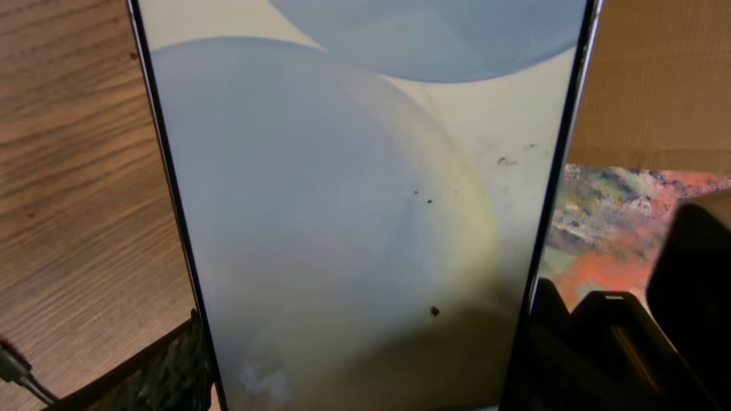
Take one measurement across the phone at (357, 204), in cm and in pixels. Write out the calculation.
Physical span ~ 7.5 cm
Edges: (174, 204), (552, 204)
Span in the image = 552 - 174 = 378 px
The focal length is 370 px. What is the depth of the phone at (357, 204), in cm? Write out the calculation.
Distance = focal length * physical span / span in the image = 370 * 7.5 / 378 = 7.3 cm
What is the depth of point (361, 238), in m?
0.076
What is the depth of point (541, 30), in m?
0.061
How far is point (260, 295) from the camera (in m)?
0.081
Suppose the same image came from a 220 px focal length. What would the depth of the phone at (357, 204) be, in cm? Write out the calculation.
Distance = focal length * physical span / span in the image = 220 * 7.5 / 378 = 4.4 cm
